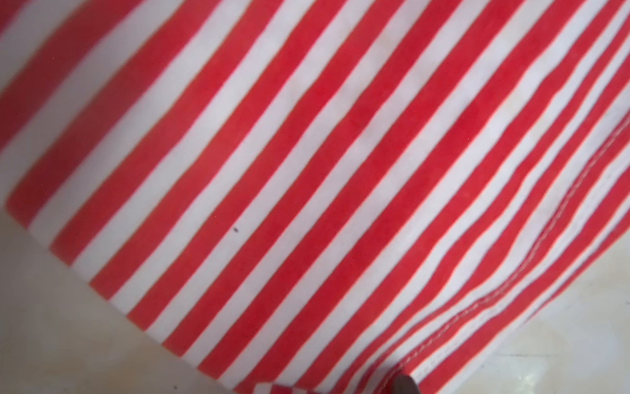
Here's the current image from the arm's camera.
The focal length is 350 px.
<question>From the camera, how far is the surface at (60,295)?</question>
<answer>8.6 cm</answer>
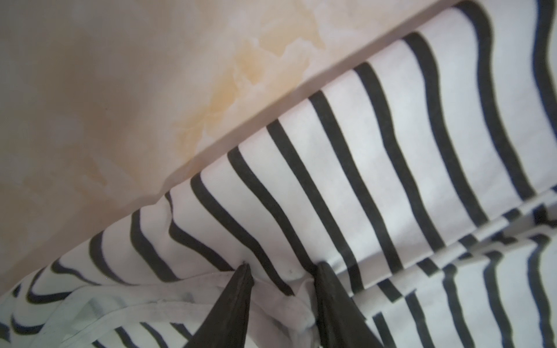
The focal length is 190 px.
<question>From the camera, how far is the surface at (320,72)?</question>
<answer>7.4 cm</answer>
